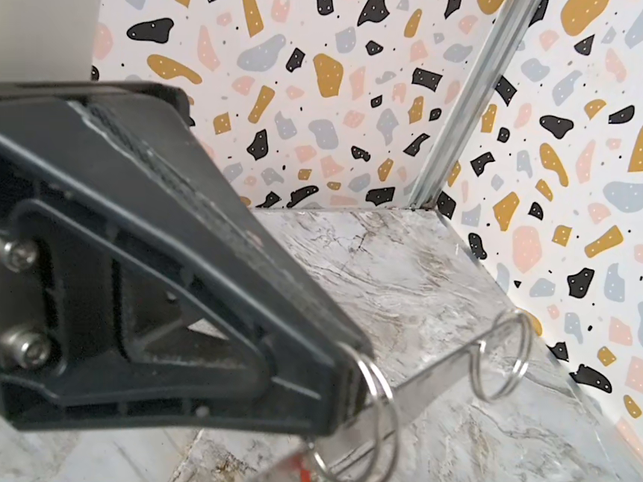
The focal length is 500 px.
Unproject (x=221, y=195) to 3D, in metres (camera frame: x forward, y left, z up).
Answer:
(0.097, 0.020, 0.008)

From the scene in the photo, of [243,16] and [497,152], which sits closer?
[243,16]

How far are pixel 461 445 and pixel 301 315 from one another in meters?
0.49

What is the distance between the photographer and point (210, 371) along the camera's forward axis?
9.4cm

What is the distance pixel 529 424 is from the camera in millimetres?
563

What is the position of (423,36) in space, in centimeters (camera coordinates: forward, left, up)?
(72.7, -13.9, 26.2)

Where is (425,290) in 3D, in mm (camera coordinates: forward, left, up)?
(689, -140, -66)

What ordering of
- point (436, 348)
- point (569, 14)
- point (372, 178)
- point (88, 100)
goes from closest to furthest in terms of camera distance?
point (88, 100), point (436, 348), point (569, 14), point (372, 178)

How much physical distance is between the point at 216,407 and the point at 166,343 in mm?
28

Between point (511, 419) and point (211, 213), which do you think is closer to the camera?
point (211, 213)

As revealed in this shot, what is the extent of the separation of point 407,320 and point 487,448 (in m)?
0.17

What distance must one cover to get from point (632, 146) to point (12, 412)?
2.279 feet

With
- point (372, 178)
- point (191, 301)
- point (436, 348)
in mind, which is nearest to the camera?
point (191, 301)

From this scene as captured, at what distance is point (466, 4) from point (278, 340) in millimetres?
746

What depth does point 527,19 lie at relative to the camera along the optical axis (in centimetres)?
74.7

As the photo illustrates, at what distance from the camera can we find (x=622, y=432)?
625 millimetres

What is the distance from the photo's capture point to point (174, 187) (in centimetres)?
9.4

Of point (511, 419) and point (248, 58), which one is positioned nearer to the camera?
point (511, 419)

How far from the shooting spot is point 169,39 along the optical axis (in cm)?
59.1

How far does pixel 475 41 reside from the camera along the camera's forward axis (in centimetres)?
76.7

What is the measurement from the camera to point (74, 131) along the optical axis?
0.302 feet

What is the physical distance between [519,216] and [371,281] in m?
0.26

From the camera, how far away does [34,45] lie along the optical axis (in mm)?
115
